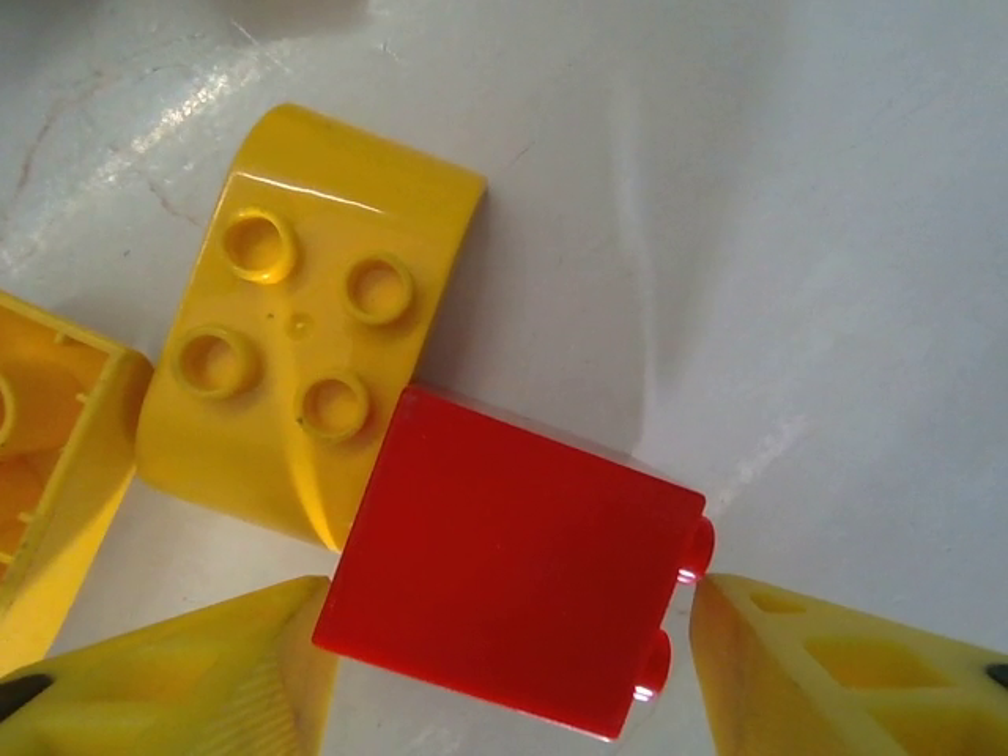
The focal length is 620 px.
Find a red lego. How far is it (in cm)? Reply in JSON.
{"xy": [512, 567], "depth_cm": 7.0}
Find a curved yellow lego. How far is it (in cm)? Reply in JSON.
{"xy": [301, 314], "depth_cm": 7.9}
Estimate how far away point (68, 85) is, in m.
0.10
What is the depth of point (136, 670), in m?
0.07
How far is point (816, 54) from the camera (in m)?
0.10
